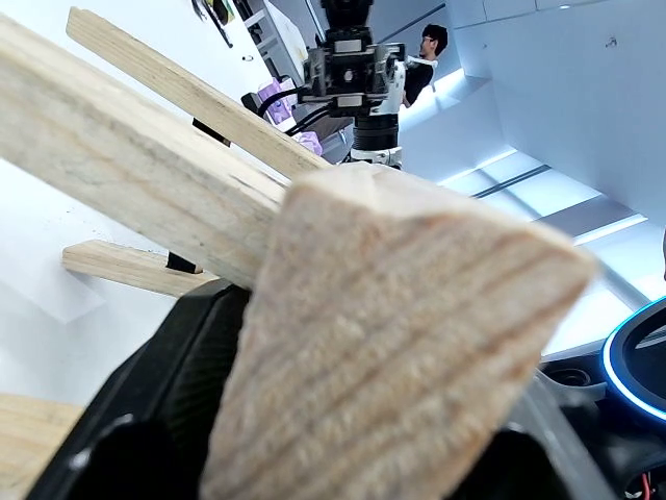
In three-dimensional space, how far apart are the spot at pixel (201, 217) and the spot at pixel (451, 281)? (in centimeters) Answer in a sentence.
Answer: Taking depth into account, the spot at pixel (201, 217) and the spot at pixel (451, 281) are 4.9 cm apart.
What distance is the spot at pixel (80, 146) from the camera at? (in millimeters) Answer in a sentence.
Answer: Measured from the camera, the spot at pixel (80, 146) is 61 mm away.
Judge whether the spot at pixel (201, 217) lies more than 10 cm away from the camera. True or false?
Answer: False.
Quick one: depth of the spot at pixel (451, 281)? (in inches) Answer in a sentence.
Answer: The camera sees the spot at pixel (451, 281) at a depth of 2.0 in.
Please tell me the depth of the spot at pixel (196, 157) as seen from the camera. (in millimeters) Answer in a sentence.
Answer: The distance between the lens and the spot at pixel (196, 157) is 62 mm.
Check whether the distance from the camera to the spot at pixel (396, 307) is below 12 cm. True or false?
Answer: True.
